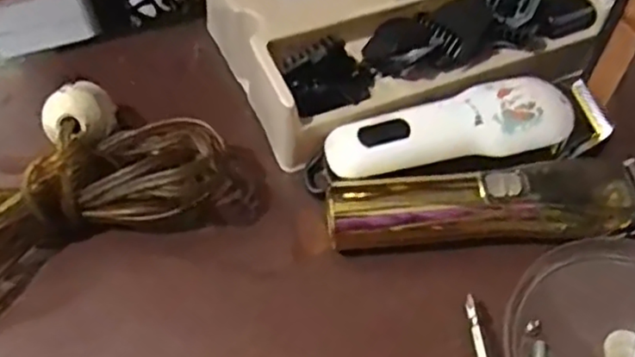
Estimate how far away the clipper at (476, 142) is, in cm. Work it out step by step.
Edges: (304, 173), (612, 126)
Physical span ~ 18.3 cm
Span in pixels = sqrt((612 - 304)**2 + (173 - 126)**2) = 312 px
Focal length ~ 630 px
Distance = focal length * physical span / span in pixels = 630 * 18.3 / 312 = 37.0 cm
